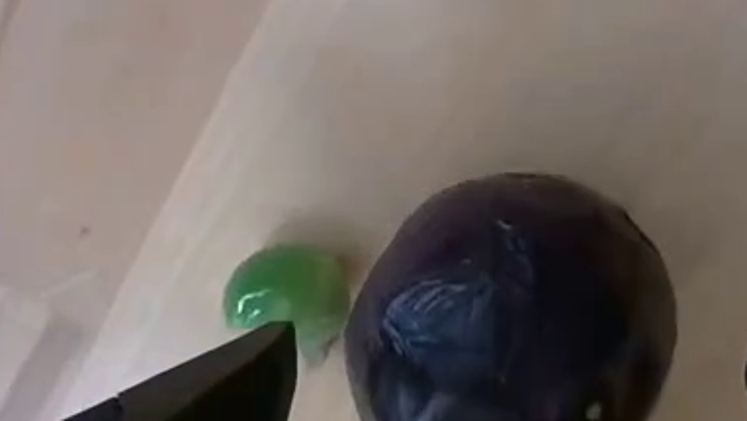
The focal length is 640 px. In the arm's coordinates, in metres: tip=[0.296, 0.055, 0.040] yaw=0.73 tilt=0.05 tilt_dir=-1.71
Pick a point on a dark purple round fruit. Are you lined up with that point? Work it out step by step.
Dark purple round fruit: pixel (511, 341)
Going straight down, the gripper lands at: (506, 359)
Error right in the picture ≈ 0.000 m
Error up in the picture ≈ 0.006 m
Picture right, in the arm's axes = (cos(yaw), sin(yaw)) = (cos(0.73), sin(0.73)) = (0.745, 0.667)
Picture up, in the arm's axes = (-sin(yaw), cos(yaw)) = (-0.667, 0.745)
Move = error right × picture right + error up × picture up = 0.000 × (0.745, 0.667) + 0.006 × (-0.667, 0.745) = (-0.004, 0.004) m
Goal = tip + move = (0.296, 0.055) + (-0.004, 0.004) = (0.292, 0.059) m
Distance to move = √((-0.004)² + 0.004²) = 0.006 m
Lined up (within 0.02 m)? 0.006 < 0.02, so yes
